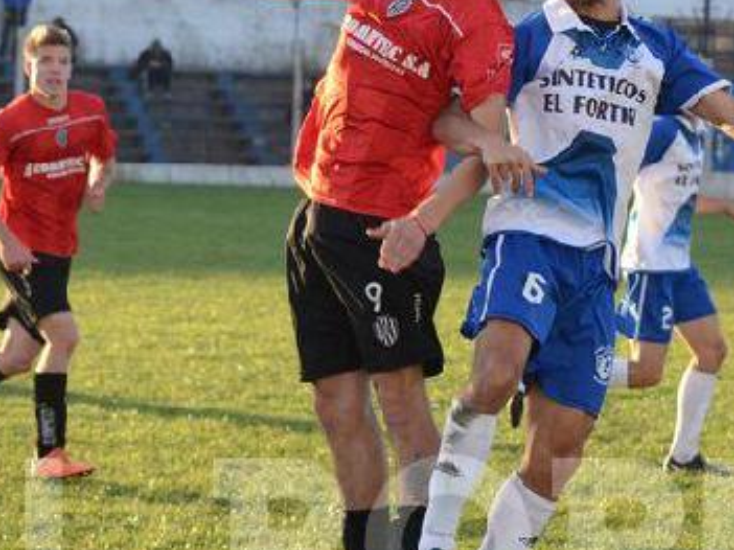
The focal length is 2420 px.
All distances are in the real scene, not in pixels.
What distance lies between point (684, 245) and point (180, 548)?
11.0 feet

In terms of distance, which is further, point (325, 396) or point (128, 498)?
point (128, 498)

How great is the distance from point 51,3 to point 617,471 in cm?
3834

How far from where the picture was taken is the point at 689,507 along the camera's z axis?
9401 millimetres

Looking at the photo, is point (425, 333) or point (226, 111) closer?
point (425, 333)

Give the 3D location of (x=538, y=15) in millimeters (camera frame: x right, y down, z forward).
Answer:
(489, -742, 6899)

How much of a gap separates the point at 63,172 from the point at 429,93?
396 cm

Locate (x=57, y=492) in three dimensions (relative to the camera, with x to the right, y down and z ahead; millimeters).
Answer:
(-1206, 851, 9647)

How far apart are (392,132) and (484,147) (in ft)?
1.66

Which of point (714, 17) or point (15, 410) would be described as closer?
point (15, 410)

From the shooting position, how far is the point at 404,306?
685 cm

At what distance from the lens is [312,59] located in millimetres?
49126

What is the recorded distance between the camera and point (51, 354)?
10.2 meters

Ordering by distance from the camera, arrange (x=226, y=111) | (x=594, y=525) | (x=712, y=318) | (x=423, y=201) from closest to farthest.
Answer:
(x=423, y=201) → (x=594, y=525) → (x=712, y=318) → (x=226, y=111)

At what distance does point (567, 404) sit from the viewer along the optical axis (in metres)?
6.67

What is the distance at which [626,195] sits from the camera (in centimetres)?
697

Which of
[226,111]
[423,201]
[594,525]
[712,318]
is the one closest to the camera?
[423,201]

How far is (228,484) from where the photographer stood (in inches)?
392

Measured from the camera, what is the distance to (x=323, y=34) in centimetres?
4888

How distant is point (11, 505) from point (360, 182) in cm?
299

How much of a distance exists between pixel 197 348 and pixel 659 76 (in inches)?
345

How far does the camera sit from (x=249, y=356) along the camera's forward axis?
14.9 meters

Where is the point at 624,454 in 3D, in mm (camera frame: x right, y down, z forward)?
(1170, 822, 10993)
